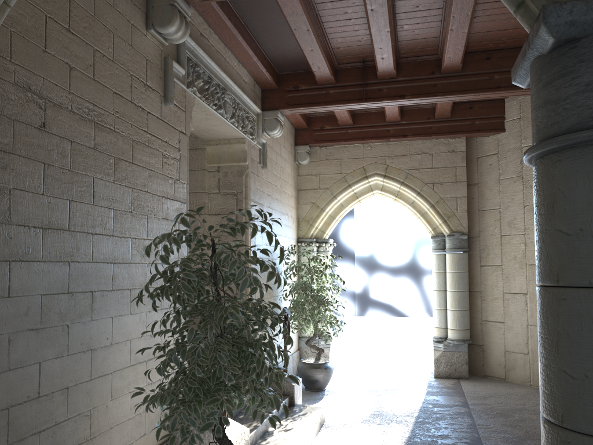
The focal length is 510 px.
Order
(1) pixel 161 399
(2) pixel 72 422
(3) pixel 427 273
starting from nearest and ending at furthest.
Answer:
1. (1) pixel 161 399
2. (2) pixel 72 422
3. (3) pixel 427 273

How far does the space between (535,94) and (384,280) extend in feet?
24.6

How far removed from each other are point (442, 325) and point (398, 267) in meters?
1.97

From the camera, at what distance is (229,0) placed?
3.78m

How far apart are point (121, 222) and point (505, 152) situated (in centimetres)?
489

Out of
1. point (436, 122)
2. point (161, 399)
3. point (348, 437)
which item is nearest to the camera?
point (161, 399)

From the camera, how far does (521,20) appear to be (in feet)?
3.05

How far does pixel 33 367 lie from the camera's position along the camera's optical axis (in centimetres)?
204

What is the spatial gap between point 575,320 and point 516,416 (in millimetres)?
4277

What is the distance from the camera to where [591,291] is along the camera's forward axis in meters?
0.81

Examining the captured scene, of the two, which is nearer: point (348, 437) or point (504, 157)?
point (348, 437)

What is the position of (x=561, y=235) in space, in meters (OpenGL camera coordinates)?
(0.44, 0.02, -0.85)

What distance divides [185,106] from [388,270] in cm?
548

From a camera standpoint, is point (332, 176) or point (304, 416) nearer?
point (304, 416)

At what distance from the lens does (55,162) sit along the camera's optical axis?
7.18 feet

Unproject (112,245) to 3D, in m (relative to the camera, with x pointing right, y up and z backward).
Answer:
(-0.93, 0.01, -2.59)

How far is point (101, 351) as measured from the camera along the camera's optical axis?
248 centimetres

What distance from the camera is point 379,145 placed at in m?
6.54

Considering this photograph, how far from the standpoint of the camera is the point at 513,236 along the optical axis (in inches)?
234

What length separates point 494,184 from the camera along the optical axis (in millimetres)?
6184

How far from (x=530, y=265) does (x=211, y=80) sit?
13.4ft

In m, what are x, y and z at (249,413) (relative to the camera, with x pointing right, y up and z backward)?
(-0.37, -1.30, -4.01)

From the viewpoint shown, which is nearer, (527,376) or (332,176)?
(527,376)
